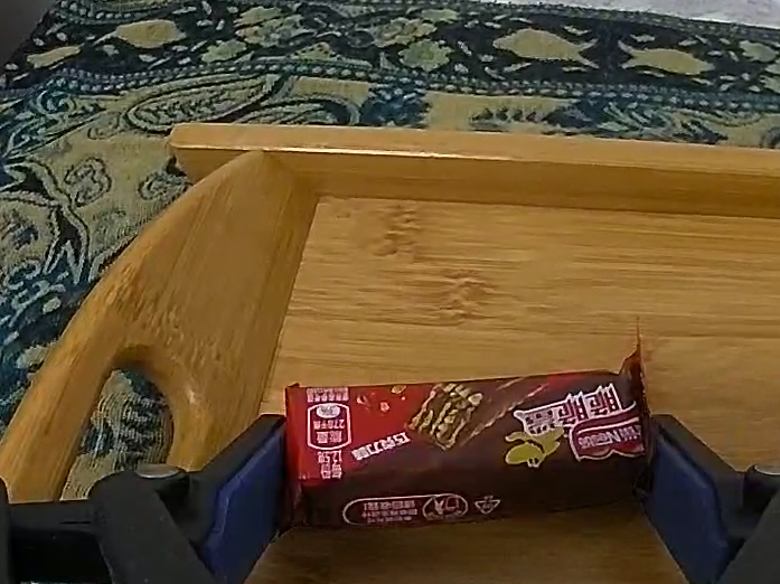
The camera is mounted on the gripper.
pixel of the bamboo tray:
(698,184)
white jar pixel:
Not visible
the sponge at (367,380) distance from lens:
Sponge not visible
